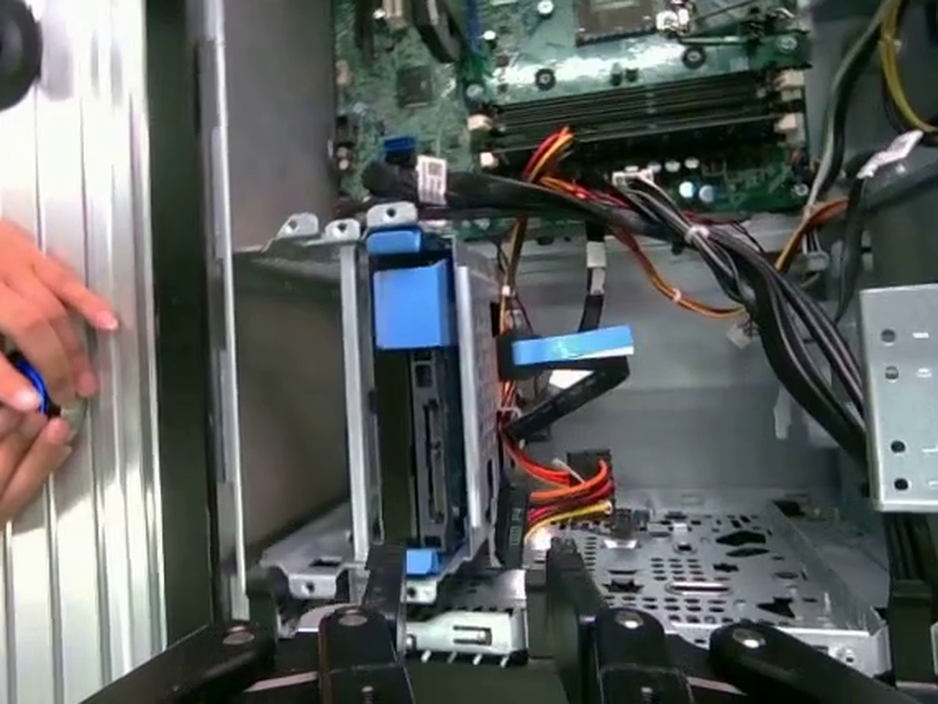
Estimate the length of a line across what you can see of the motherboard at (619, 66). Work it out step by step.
Physical size ≈ 24.4 cm
Opposite edges: (336, 66), (805, 66)
Size in the image = 805 - 336 = 469 px
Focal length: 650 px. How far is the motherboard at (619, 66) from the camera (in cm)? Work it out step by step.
Distance from the camera = focal length × physical size / size in the image = 650 × 24.4 / 469 = 33.8 cm
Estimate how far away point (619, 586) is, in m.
0.243
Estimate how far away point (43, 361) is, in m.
0.394
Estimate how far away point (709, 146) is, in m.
0.319
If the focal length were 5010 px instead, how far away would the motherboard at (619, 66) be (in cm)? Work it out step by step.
Distance from the camera = focal length × physical size / size in the image = 5010 × 24.4 / 469 = 260.6 cm
